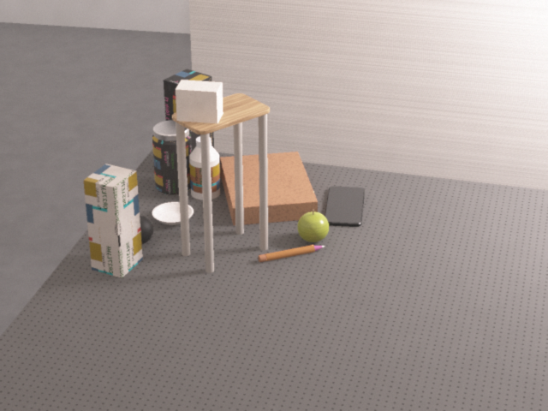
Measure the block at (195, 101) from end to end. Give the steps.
Real span: about 7.8 cm
Opposite edges: (176, 100), (222, 103)
Span in pixels = sqrt((222 - 176)^2 + (103 - 100)^2) = 46 px
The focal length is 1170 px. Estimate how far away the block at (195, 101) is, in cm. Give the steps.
Distance from the camera = focal length * real span / span in pixels = 1170 * 7.8 / 46 = 198.4 cm
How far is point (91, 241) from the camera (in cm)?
211.2
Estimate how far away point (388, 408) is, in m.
1.788
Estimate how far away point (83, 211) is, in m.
3.718
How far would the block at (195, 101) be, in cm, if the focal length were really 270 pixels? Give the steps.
Distance from the camera = focal length * real span / span in pixels = 270 * 7.8 / 46 = 45.8 cm
